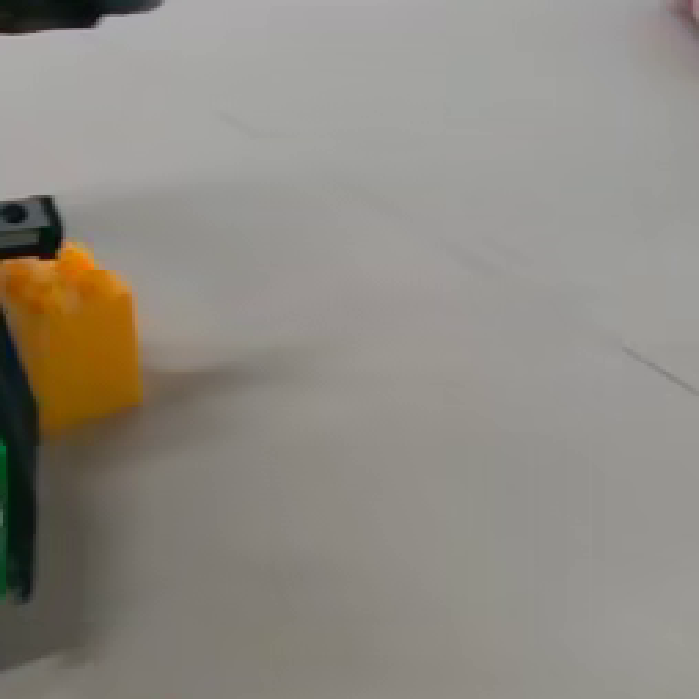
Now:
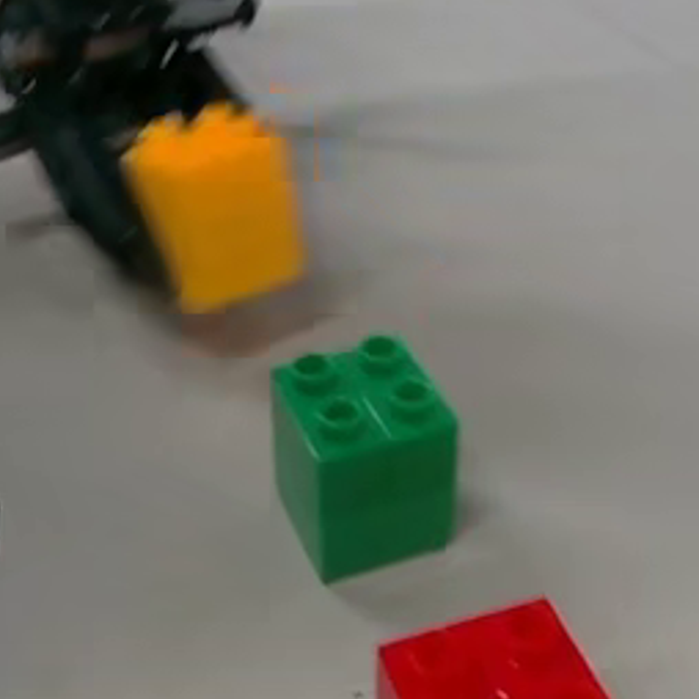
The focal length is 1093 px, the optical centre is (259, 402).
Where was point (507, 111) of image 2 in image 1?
[174, 230]
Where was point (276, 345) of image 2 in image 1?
out of view
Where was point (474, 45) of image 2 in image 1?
[143, 168]
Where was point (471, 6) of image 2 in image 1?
[140, 132]
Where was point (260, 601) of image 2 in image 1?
out of view
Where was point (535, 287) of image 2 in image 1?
[201, 398]
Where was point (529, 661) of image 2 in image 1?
out of view
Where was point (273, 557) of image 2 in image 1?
out of view
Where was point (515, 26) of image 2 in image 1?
[182, 148]
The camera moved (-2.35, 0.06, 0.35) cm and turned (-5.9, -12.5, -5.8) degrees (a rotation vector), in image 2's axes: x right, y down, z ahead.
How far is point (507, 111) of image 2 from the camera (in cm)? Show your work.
Match in image 1: (174, 230)
Lens distortion: small
With the camera's turn undone = (174, 230) rotated by (5.9, 12.5, 5.8) degrees = (439, 114)
Disparity in x = 439 - 507 = -68 px
Pixels from centre = 439 - 259 = 180 px
Depth = (focal length * move right - pixels from centre * move ahead) / disparity = (1093 * (-2.35) - 180 * 0.35) / (-68) = (-2568.55 - 63) / (-68) = -2631.55 / (-68) = 38.7 cm
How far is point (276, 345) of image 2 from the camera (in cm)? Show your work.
Match in image 1: out of view, so can't triangulate
Estimated depth: about 29.1 cm
